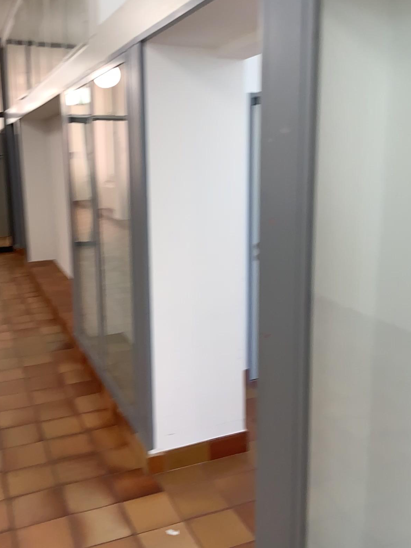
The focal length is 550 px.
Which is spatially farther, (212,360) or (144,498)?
(212,360)

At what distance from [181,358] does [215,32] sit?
1596 millimetres

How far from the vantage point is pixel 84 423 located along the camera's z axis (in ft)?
11.4

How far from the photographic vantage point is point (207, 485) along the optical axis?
2.84 meters

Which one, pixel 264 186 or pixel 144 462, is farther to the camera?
pixel 144 462

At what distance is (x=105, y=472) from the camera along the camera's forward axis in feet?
9.64

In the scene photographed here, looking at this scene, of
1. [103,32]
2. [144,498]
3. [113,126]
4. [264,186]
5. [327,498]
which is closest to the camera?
[264,186]

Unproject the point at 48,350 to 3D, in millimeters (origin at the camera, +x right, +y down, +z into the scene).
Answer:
(-1338, 649, 4738)

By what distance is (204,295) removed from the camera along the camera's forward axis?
290 centimetres

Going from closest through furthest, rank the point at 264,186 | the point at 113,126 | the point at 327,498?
the point at 264,186
the point at 327,498
the point at 113,126

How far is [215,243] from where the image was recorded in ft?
9.36

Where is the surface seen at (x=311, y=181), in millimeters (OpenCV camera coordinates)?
(295, -259, 1535)

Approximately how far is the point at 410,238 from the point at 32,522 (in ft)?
6.79

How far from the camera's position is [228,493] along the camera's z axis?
2.78 meters

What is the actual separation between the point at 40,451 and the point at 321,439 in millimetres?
1920

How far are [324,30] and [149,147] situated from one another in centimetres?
126

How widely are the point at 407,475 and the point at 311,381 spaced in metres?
0.40

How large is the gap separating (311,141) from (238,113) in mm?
1344

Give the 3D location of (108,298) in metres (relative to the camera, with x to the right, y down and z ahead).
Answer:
(-0.68, 0.17, 3.89)

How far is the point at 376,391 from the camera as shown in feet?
6.00

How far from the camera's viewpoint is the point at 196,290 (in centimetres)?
288

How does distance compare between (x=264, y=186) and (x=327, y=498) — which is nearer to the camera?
(x=264, y=186)

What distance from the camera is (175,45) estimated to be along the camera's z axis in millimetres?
2542
